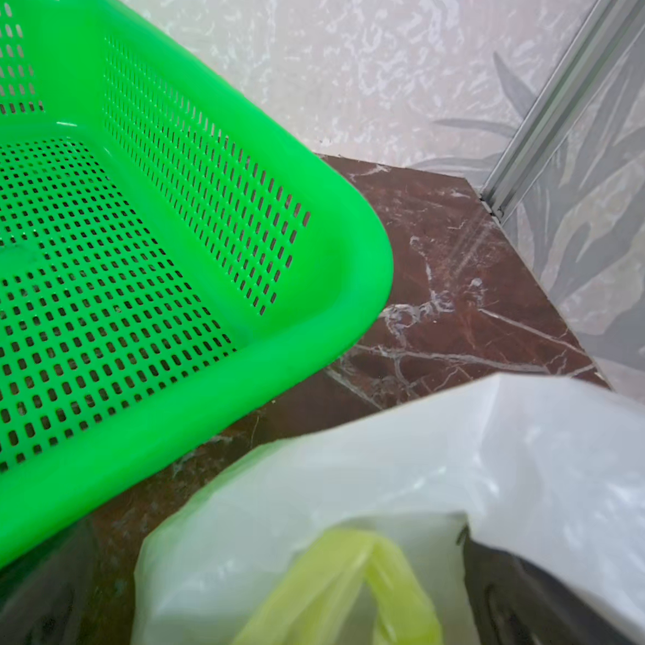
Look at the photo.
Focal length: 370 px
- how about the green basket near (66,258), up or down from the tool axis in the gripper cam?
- Up.
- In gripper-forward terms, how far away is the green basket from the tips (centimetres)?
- 16.7 cm.
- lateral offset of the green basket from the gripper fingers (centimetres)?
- 13.7 cm to the left.
